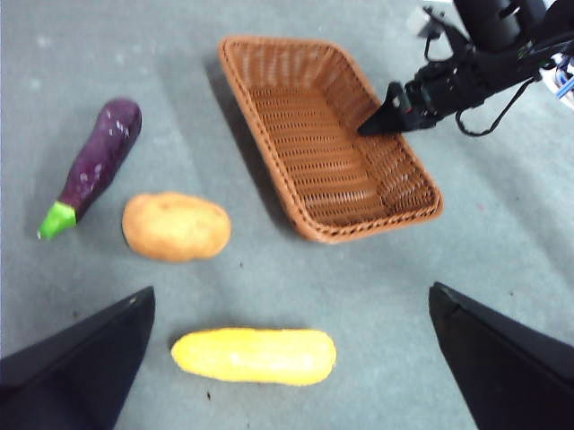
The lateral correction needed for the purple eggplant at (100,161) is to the left.
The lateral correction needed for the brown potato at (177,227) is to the left.
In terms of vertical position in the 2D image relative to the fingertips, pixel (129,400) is further down.
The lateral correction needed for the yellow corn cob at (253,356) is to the left.
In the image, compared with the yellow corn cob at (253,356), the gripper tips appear higher.
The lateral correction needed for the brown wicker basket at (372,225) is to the right.
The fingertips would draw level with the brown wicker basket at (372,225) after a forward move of 10.4 in.
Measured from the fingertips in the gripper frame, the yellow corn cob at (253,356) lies 1.2 in to the left, 5.6 in down and 5.7 in forward.
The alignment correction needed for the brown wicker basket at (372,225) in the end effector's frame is 3.1 in to the right and 3.2 in down.
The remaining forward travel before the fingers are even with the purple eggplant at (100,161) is 9.8 in.
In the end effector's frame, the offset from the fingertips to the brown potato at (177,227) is 3.8 in to the left, 2.2 in down and 7.9 in forward.
